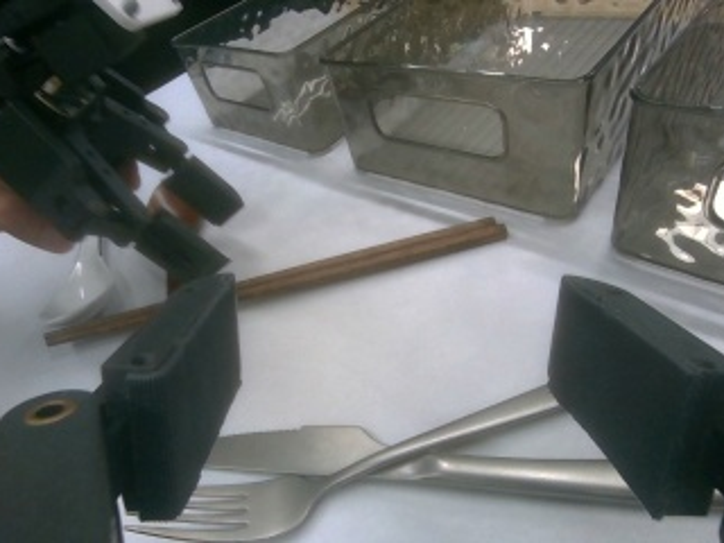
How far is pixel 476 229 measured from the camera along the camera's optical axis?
256 millimetres

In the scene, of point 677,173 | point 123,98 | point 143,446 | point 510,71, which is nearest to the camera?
point 143,446

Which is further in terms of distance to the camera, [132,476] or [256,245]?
[256,245]

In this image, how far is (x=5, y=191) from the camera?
212 mm

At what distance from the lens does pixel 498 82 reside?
0.22 metres

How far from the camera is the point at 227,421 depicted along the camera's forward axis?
214mm

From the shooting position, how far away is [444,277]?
24.6cm

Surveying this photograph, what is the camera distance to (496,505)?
16.6cm

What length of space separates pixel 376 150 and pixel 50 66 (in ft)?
0.57

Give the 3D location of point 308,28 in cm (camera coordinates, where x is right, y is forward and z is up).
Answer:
(-5.3, 48.8, 24.3)

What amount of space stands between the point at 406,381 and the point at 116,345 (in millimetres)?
163

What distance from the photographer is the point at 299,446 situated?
194mm

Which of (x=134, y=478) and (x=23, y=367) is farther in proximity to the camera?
(x=23, y=367)

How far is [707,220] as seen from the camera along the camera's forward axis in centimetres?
18.9

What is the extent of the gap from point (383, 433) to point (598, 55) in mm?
328

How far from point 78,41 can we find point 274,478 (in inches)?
7.21

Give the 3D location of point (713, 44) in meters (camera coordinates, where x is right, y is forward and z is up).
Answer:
(0.172, 0.244, 0.112)
